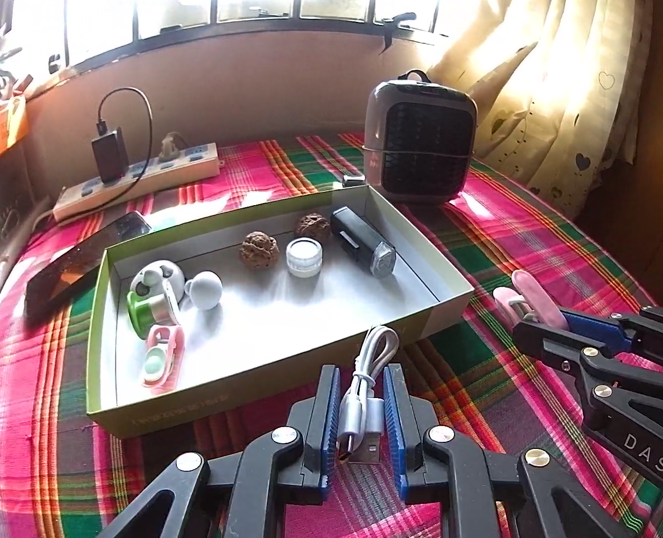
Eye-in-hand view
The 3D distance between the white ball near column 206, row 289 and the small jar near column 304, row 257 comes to 0.074 meters.
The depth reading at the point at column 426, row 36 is 0.476 meters.
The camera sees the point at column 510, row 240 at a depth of 0.297 meters.
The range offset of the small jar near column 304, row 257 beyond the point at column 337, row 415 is 0.129 meters.
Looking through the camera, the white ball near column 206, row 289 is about 0.198 meters away.
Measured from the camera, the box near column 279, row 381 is 0.154 meters away.
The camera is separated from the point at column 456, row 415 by 0.156 meters.
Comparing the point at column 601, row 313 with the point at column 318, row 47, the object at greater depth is the point at column 318, row 47.
